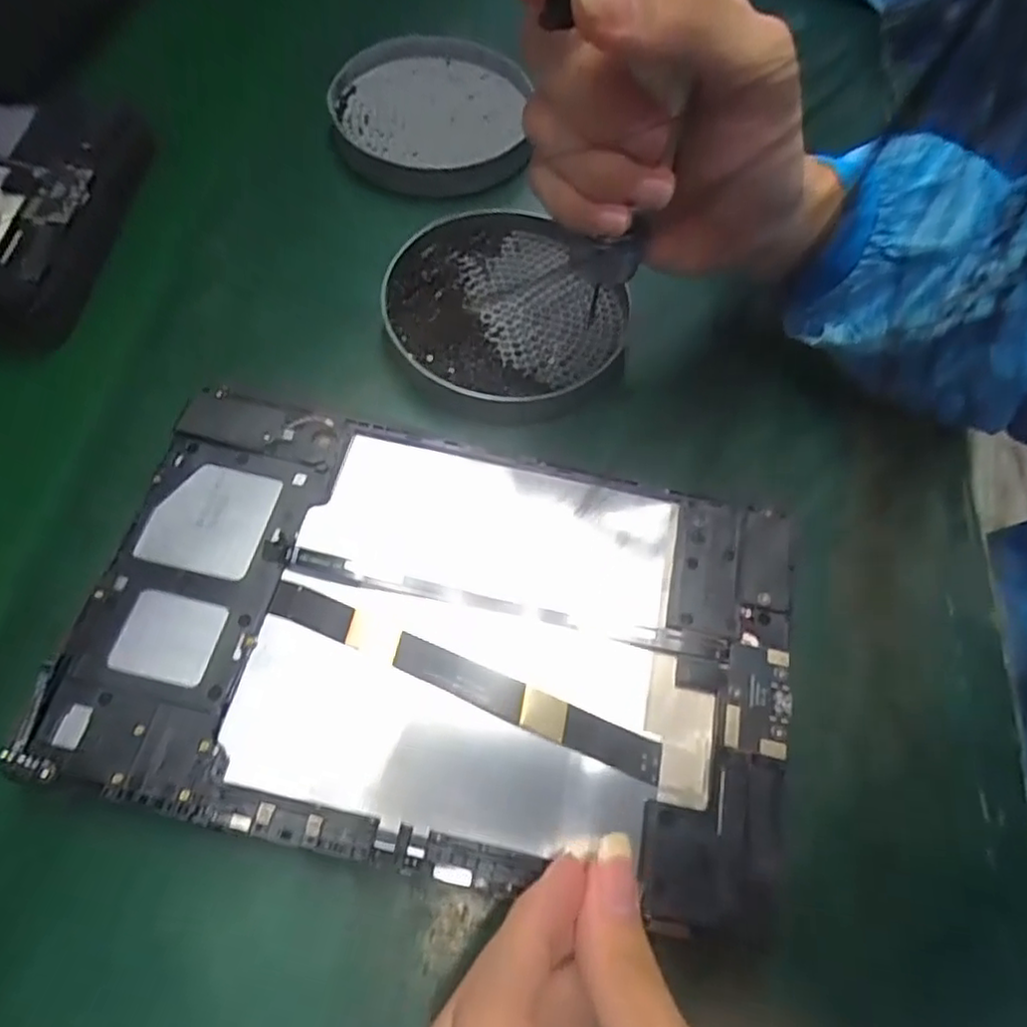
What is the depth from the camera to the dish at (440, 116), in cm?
38.8
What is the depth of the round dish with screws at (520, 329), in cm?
31.7
